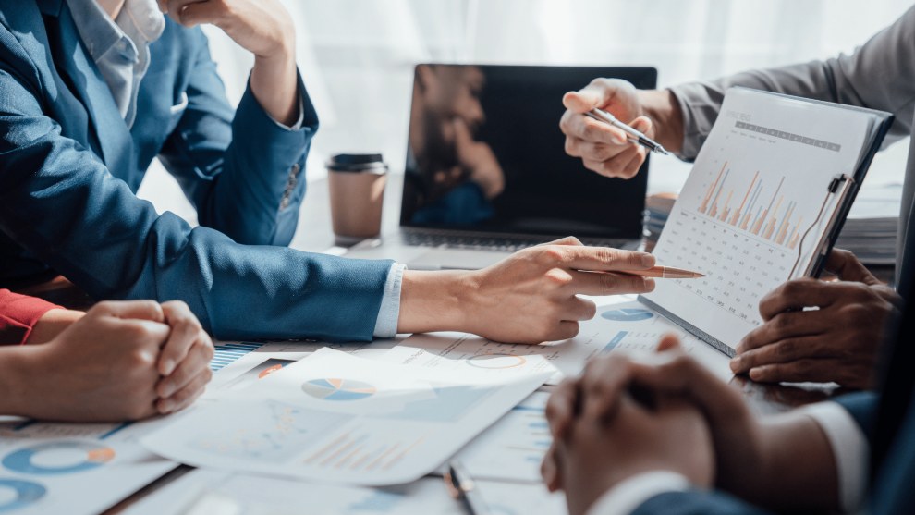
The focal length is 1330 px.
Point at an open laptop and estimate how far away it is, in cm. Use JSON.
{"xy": [502, 169], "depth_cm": 149.7}
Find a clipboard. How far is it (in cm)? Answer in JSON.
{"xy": [762, 227], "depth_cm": 112.4}
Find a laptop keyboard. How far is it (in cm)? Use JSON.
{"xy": [491, 242], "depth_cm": 145.3}
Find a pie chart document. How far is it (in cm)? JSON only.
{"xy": [344, 421], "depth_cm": 97.3}
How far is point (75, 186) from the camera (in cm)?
113.4
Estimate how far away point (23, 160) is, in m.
1.123
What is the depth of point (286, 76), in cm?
136.3
